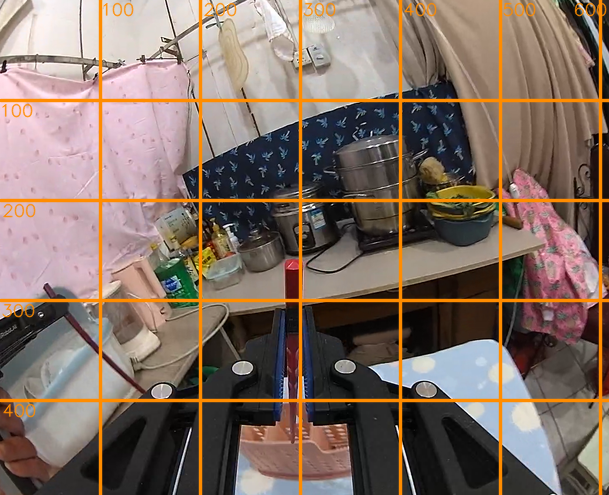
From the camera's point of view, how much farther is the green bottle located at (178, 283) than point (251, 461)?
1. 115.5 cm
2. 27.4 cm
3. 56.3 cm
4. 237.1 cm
3.
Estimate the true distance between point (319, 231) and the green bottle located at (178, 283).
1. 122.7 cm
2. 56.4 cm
2.
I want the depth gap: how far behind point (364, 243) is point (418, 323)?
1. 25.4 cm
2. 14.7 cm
1.
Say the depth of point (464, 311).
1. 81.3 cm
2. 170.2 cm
1.
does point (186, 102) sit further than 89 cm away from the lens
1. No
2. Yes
2.
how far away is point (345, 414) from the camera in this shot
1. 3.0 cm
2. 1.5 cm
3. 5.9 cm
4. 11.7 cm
3.
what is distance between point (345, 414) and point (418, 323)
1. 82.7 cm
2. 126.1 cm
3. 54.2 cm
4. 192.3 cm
2.
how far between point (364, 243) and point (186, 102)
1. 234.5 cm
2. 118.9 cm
2.
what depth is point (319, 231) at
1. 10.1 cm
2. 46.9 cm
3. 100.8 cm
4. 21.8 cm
3.
